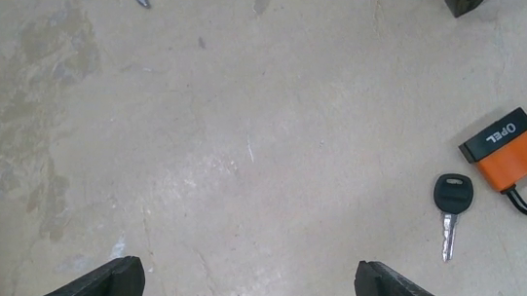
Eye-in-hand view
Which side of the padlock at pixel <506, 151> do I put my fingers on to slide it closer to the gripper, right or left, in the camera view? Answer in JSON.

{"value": "right"}

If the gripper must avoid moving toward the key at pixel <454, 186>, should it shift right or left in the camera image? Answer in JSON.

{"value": "left"}

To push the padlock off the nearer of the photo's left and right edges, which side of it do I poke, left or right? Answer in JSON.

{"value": "left"}

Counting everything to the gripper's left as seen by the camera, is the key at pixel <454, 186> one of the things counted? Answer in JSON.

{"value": "no"}

